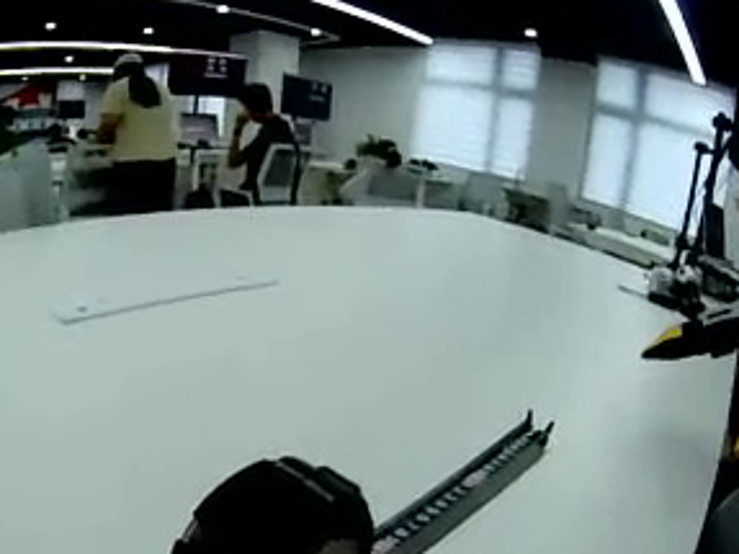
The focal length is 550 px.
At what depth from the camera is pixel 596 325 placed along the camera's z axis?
80.9cm

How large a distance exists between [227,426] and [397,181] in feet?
14.192

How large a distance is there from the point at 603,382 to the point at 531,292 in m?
0.368

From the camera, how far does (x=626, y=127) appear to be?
18.266ft

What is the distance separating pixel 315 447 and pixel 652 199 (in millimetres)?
6052

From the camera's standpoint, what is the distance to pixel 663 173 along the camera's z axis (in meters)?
5.349

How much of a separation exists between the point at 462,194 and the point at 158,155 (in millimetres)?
2864

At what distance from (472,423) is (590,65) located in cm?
648.4

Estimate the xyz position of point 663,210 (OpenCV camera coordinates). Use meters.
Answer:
(3.160, -0.907, 5.346)

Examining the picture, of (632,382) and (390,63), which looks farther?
(390,63)

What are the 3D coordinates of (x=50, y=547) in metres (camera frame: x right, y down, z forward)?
(-0.163, 0.130, 0.219)

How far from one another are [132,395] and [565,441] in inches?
13.85

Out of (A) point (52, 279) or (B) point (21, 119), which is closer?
(A) point (52, 279)

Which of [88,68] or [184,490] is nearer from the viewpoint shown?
[184,490]

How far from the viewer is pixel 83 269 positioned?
710 mm

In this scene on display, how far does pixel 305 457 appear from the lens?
34.1 centimetres

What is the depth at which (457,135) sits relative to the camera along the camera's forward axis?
6701 millimetres

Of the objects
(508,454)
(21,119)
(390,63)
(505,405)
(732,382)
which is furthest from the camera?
(390,63)

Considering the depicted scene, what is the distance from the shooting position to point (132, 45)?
6247mm

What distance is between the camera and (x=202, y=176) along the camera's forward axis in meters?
3.806

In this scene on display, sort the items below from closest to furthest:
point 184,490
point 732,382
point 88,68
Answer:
point 184,490
point 732,382
point 88,68

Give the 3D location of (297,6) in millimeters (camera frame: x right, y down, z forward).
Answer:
(-762, -3432, 6216)

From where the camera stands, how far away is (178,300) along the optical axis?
0.620 m
